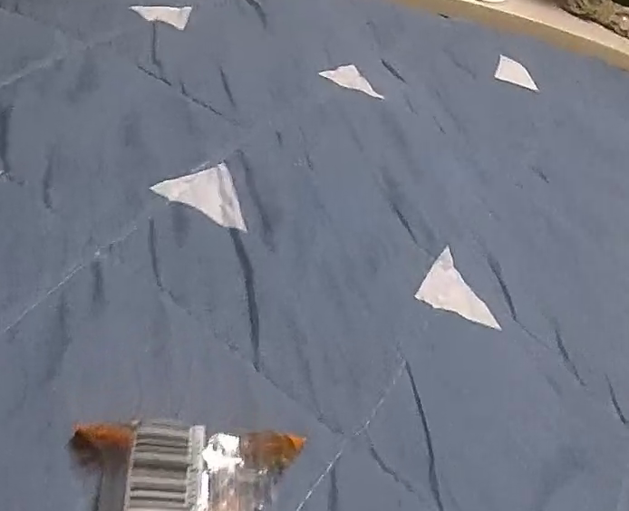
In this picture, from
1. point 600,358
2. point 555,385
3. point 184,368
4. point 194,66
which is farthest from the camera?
point 194,66

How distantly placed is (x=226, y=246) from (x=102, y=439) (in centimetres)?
9.5

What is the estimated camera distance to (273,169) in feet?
0.936

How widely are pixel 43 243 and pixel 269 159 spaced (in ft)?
0.358

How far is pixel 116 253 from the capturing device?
222 millimetres

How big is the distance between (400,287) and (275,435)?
0.300 ft

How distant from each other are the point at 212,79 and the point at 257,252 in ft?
0.399

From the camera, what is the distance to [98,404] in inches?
7.05

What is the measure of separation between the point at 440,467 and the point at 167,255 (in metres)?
0.115

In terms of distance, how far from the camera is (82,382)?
7.17 inches

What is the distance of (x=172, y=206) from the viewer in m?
0.248

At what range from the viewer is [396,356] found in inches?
9.20

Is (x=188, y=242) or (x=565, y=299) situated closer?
(x=188, y=242)

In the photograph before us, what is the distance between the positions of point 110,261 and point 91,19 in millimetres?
190

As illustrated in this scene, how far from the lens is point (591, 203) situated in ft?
1.221

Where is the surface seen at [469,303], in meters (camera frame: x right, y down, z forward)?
(0.062, 0.017, 0.268)

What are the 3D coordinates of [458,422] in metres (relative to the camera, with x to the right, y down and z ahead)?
(0.050, 0.054, 0.223)

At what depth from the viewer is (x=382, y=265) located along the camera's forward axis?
26.4 cm

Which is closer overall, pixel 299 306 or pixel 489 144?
pixel 299 306

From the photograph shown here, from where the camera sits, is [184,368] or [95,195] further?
[95,195]

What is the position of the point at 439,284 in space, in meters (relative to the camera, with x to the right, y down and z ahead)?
(0.050, 0.010, 0.269)

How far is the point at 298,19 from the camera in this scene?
0.415 meters

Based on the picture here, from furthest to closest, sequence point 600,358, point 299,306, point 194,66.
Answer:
point 194,66, point 600,358, point 299,306
